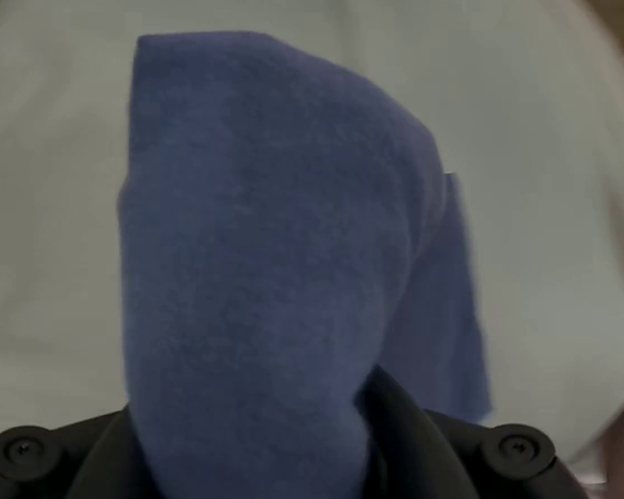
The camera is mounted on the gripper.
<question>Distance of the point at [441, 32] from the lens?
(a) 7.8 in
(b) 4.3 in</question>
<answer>a</answer>
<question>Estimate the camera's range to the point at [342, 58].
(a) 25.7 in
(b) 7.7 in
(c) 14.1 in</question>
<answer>b</answer>
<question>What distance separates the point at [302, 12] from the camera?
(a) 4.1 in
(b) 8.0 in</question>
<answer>b</answer>
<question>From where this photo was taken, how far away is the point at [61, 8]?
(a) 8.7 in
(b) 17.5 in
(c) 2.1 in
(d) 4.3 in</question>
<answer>a</answer>
